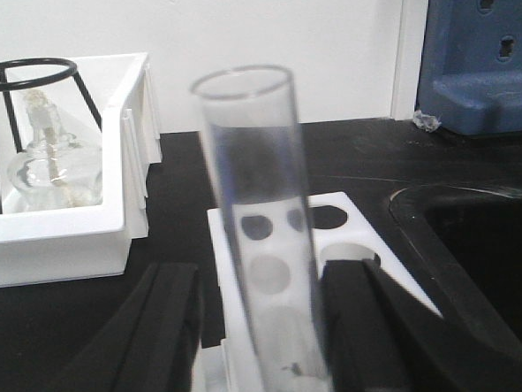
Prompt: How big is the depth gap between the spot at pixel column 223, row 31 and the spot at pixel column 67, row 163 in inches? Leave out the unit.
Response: 5.3

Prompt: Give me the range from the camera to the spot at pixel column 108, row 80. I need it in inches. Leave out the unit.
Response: 17.4

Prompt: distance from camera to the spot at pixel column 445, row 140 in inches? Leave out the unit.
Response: 19.6

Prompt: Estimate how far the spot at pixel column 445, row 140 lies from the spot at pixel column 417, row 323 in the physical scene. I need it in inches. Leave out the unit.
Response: 18.2

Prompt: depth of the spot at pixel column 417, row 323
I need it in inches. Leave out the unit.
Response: 3.2

